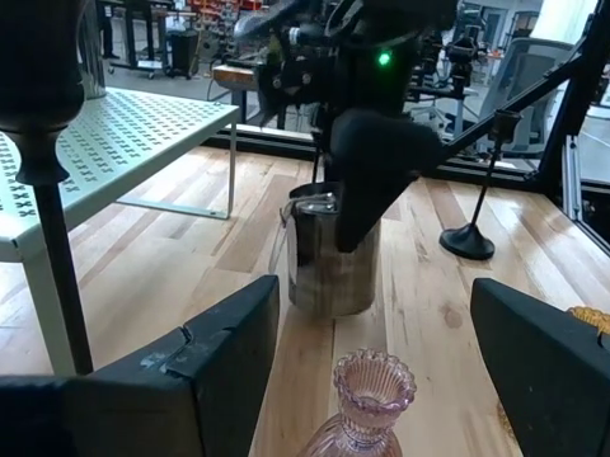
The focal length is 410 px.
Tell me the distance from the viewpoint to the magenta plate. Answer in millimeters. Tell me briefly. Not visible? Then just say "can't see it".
can't see it
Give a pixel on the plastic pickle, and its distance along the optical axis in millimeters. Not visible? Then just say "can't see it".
can't see it
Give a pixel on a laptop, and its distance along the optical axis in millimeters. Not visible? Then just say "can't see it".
can't see it
